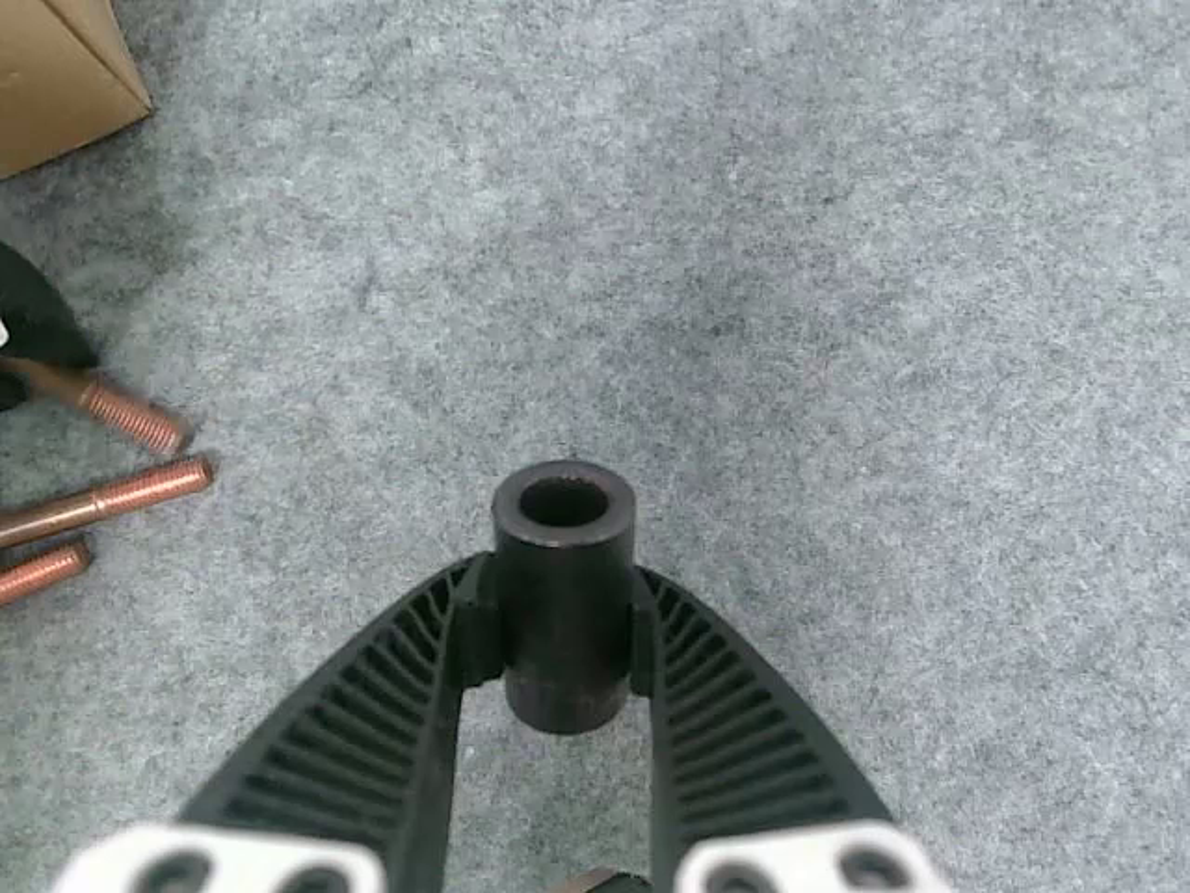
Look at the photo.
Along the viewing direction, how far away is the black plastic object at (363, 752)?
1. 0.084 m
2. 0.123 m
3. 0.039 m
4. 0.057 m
1.
